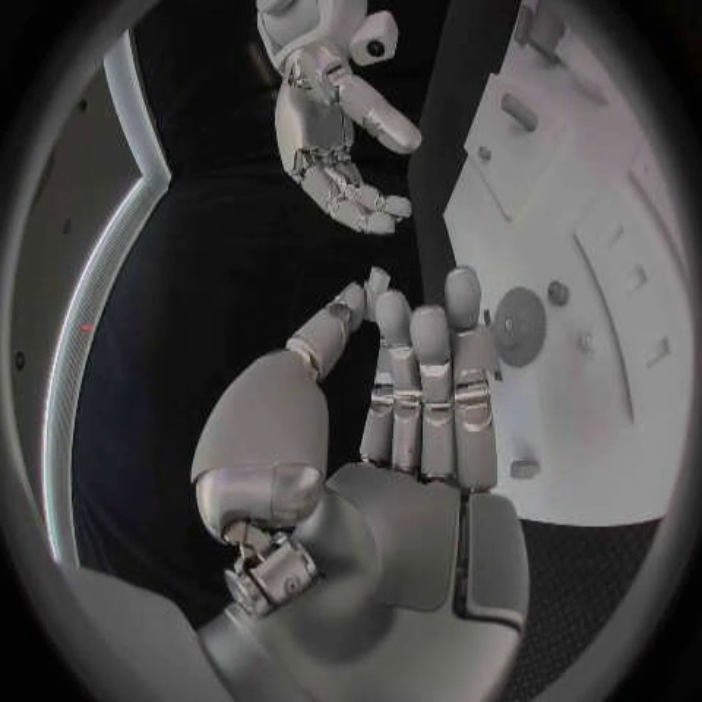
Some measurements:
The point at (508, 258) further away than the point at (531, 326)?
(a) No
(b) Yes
b
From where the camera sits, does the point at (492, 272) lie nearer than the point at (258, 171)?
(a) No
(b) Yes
b
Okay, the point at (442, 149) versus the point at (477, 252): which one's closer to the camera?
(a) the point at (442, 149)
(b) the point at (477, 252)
b
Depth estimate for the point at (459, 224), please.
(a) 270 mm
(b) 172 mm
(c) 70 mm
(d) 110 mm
a
